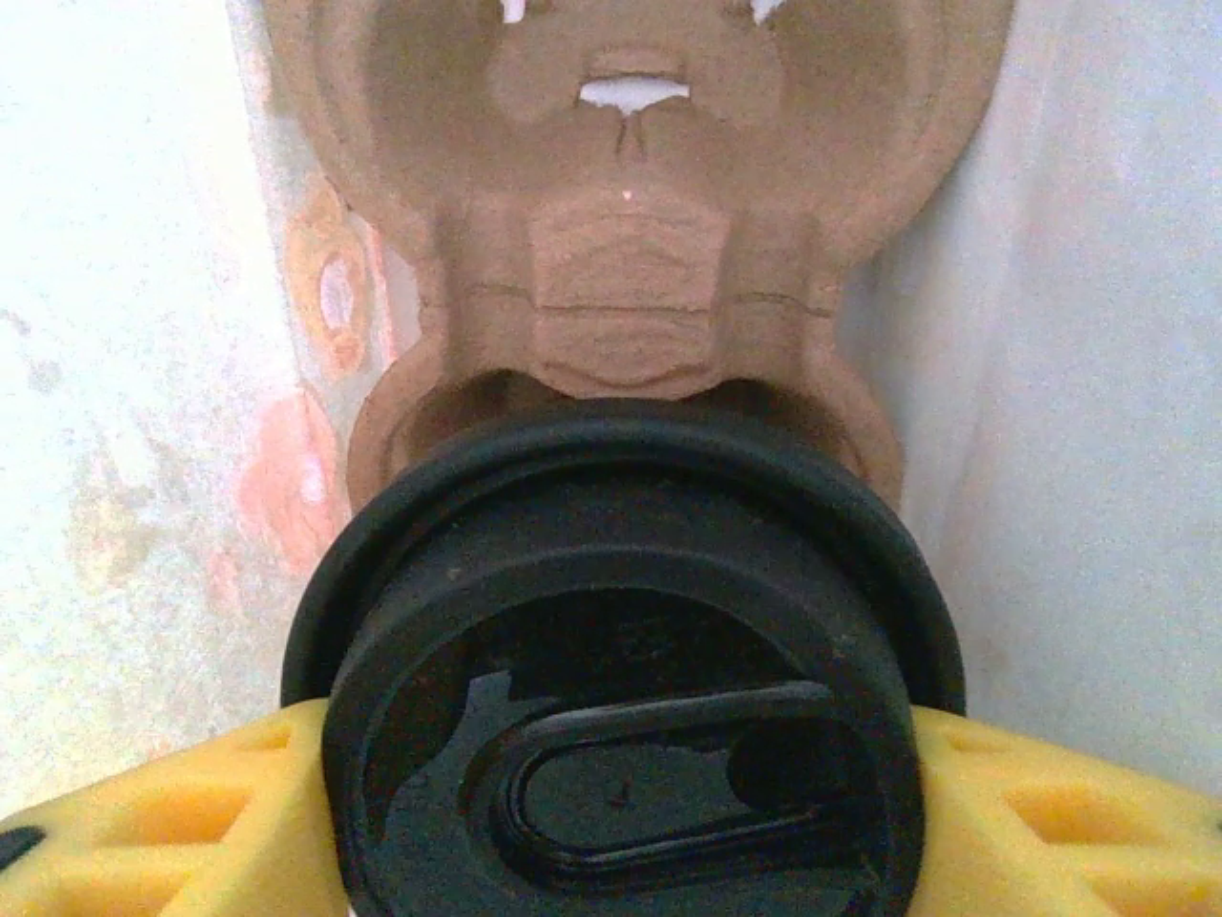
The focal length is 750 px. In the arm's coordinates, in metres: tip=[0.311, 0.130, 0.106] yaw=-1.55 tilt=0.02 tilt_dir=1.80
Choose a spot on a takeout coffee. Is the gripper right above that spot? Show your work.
Takeout coffee: pixel (621, 633)
Where the gripper would land: (624, 743)
Error right in the image: about -0.001 m
Error up in the image: about 0.022 m
Image right, in the arm's axes = (cos(yaw), sin(yaw)) = (cos(-1.55), sin(-1.55)) = (0.021, -1.000)
Image up, in the arm's axes = (-sin(yaw), cos(yaw)) = (1.000, 0.021)
Move = error right * image right + error up * image up = -0.001 * (0.021, -1.000) + 0.022 * (1.000, 0.021) = (0.022, 0.001) m
Goal = tip + move = (0.311, 0.130) + (0.022, 0.001) = (0.333, 0.131) m
Length of the move = sqrt(0.022^2 + 0.001^2) = 0.022 m
Lined up (within 0.02 m)? 0.022 >= 0.02, so no
